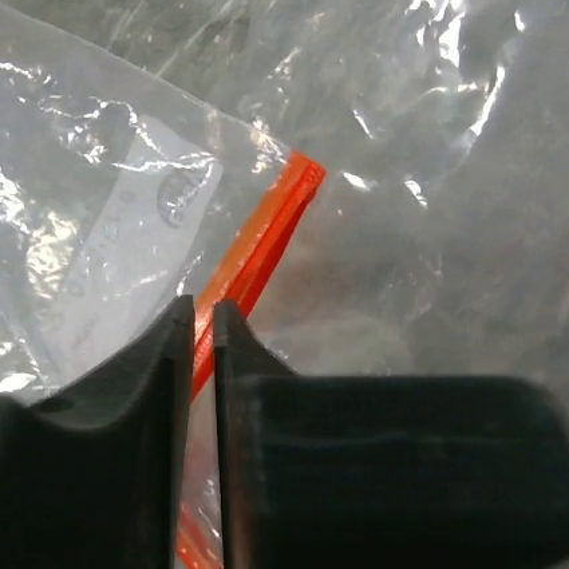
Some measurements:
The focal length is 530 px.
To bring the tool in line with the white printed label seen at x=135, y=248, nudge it left.
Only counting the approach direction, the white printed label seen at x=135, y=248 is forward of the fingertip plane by 7.0 centimetres.
